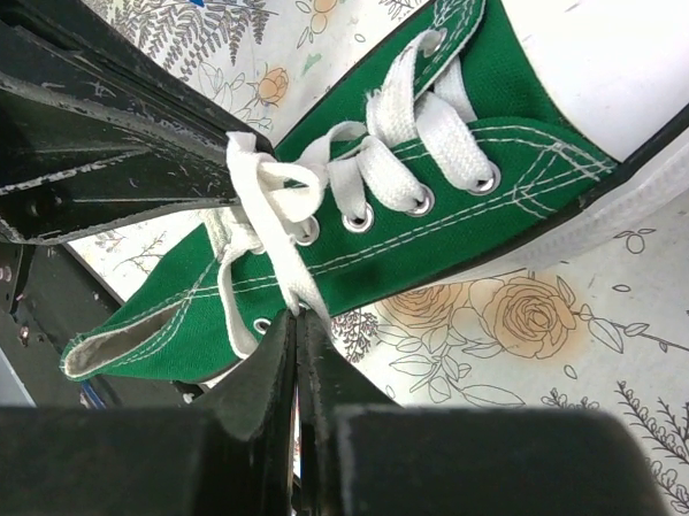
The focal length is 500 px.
What depth would a depth sensor at the camera report for the surface at column 679, row 346?
=> 14.7 cm.
which is deeper the surface at column 610, row 210 or the surface at column 373, row 390
=> The surface at column 610, row 210.
From the camera, how far is the surface at column 77, row 64?
=> 11.6 cm.
Please tell me the depth of the surface at column 359, row 171 as seen from the camera.
=> 13.8 cm.
Straight-line distance, the surface at column 398, row 382 to the surface at column 359, row 171?
=> 9.4 cm.
